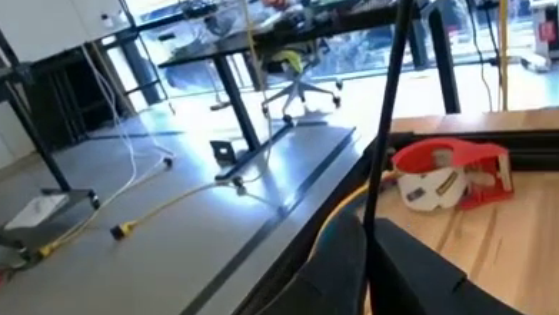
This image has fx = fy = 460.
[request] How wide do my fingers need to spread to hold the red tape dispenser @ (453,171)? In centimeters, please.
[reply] 8.2 cm.
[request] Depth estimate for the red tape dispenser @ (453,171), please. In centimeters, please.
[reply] 51.7 cm.
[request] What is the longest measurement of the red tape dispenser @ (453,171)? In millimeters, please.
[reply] 121 mm.
